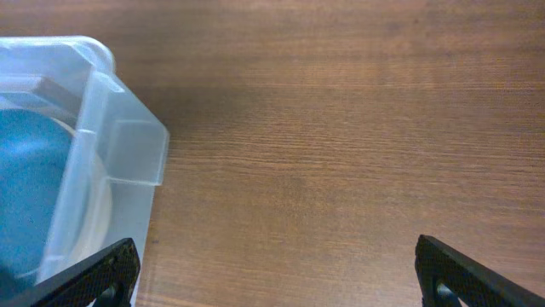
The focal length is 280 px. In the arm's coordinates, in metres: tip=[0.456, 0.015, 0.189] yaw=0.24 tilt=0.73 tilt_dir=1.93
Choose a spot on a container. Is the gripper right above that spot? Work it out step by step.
Container: pixel (61, 84)
Where the gripper would land: (290, 243)
Gap right in the picture: about -0.219 m
Gap up in the picture: about 0.146 m
Picture right, in the arm's axes = (cos(yaw), sin(yaw)) = (cos(0.24), sin(0.24)) = (0.971, 0.238)
Picture up, in the arm's axes = (-sin(yaw), cos(yaw)) = (-0.238, 0.971)
Move = gap right * picture right + gap up * picture up = -0.219 * (0.971, 0.238) + 0.146 * (-0.238, 0.971) = (-0.247, 0.090) m
Target = tip + move = (0.456, 0.015) + (-0.247, 0.090) = (0.209, 0.105) m
Distance to move = sqrt((-0.247)^2 + 0.090^2) = 0.263 m
Lined up (within 0.02 m)? 0.263 >= 0.02, so no
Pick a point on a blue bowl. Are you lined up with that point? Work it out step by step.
Blue bowl: pixel (35, 139)
Where the gripper would land: (290, 243)
Gap right in the picture: about -0.274 m
Gap up in the picture: about 0.105 m
Picture right, in the arm's axes = (cos(yaw), sin(yaw)) = (cos(0.24), sin(0.24)) = (0.971, 0.238)
Picture up, in the arm's axes = (-sin(yaw), cos(yaw)) = (-0.238, 0.971)
Move = gap right * picture right + gap up * picture up = -0.274 * (0.971, 0.238) + 0.105 * (-0.238, 0.971) = (-0.291, 0.037) m
Target = tip + move = (0.456, 0.015) + (-0.291, 0.037) = (0.165, 0.052) m
Distance to move = sqrt((-0.291)^2 + 0.037^2) = 0.293 m
Lined up (within 0.02 m)? 0.293 >= 0.02, so no
